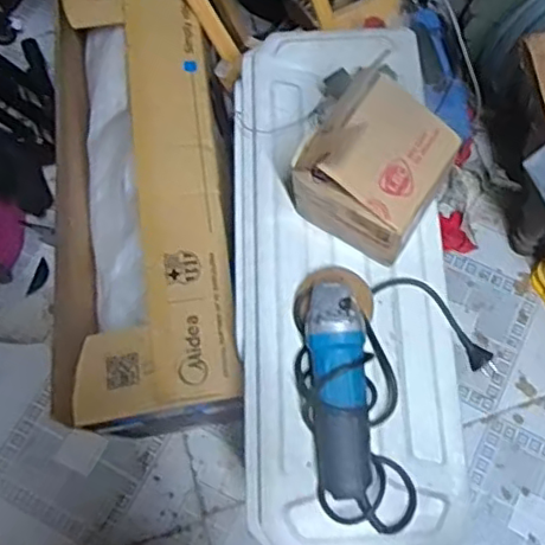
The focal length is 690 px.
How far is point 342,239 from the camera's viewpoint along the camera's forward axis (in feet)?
3.102

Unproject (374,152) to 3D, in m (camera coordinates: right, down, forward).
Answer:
(0.122, -0.143, 0.798)

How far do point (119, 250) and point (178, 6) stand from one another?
468 mm

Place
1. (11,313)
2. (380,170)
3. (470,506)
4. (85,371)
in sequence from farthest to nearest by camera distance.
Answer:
(11,313) > (470,506) > (85,371) > (380,170)

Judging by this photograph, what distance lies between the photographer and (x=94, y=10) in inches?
53.02

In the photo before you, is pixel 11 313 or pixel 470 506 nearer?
pixel 470 506

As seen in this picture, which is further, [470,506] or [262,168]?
[470,506]

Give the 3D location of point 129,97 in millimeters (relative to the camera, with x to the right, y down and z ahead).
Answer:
(-257, -321, 1264)

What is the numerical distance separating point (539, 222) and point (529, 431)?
0.427m

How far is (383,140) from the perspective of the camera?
80.0 cm

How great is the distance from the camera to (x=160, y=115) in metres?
1.221

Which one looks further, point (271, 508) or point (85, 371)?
point (85, 371)

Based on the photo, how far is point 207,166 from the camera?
1.181 metres

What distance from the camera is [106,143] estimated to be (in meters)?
1.315

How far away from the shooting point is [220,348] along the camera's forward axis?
1090 millimetres

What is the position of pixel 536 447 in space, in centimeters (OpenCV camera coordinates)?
(52.7, 34.5, 136.3)

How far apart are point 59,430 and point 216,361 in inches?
19.50

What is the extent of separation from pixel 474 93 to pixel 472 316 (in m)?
0.487

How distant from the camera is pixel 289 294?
93.7cm

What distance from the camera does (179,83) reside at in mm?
1243

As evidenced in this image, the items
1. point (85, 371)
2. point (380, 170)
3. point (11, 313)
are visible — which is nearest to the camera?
point (380, 170)

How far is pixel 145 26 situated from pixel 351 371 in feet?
2.611

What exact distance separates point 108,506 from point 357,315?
2.583ft
